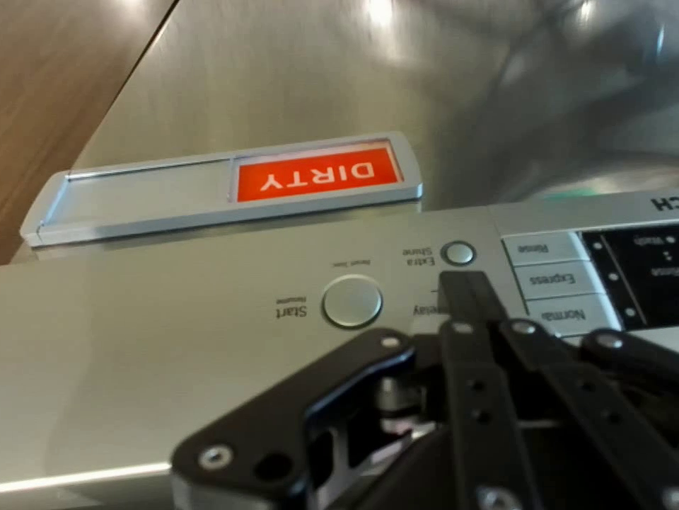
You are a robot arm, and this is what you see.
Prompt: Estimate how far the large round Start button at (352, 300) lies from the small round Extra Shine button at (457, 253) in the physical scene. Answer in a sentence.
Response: The 3D distance between the small round Extra Shine button at (457, 253) and the large round Start button at (352, 300) comes to 45mm.

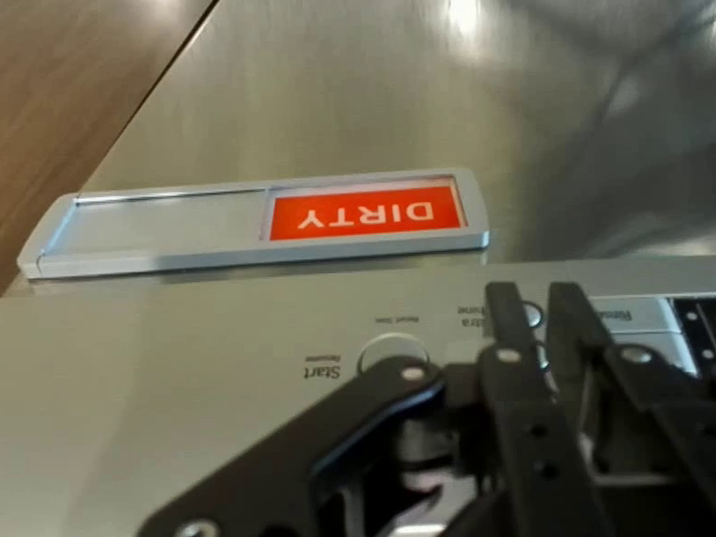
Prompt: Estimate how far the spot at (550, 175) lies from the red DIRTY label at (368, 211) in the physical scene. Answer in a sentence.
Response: The 3D distance between the red DIRTY label at (368, 211) and the spot at (550, 175) comes to 101mm.

